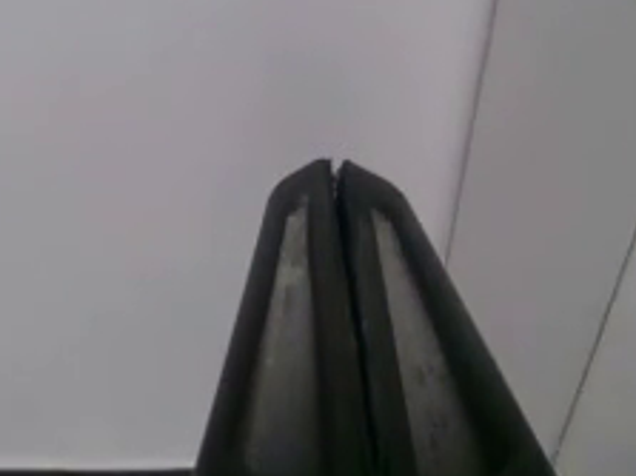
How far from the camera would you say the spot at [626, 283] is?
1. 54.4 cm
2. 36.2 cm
1. 54.4 cm

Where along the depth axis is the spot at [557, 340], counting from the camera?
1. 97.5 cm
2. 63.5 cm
2. 63.5 cm

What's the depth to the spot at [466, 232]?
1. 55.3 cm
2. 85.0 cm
2. 85.0 cm

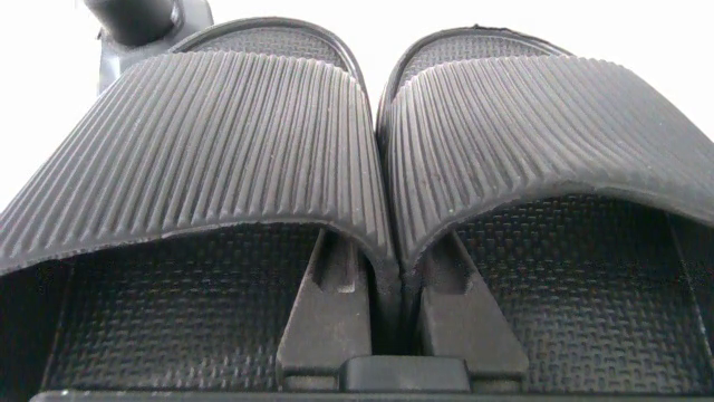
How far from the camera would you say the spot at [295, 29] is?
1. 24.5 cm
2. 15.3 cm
2. 15.3 cm

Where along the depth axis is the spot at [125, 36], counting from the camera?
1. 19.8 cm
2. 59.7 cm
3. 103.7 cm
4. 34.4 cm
4. 34.4 cm

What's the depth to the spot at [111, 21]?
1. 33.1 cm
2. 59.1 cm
1. 33.1 cm

